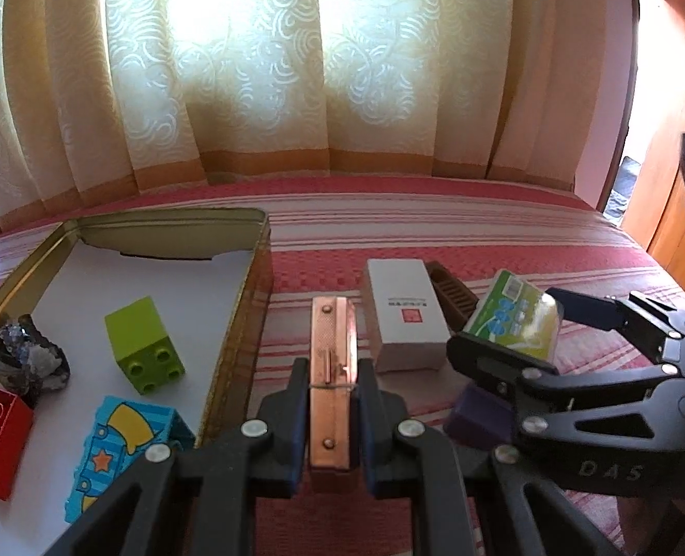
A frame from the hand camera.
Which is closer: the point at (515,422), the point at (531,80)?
the point at (515,422)
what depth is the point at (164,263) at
0.225 m
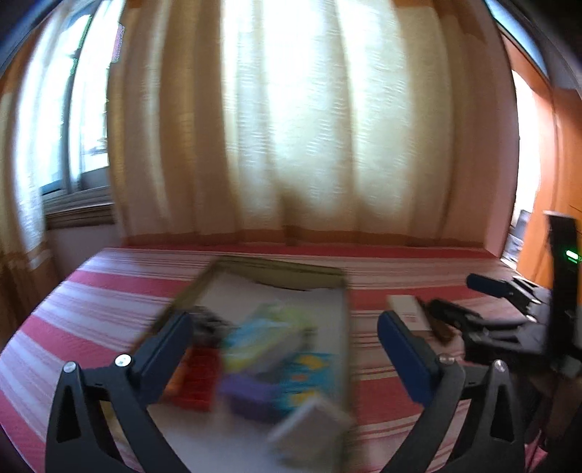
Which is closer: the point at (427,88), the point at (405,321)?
the point at (405,321)
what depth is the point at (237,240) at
0.484 m
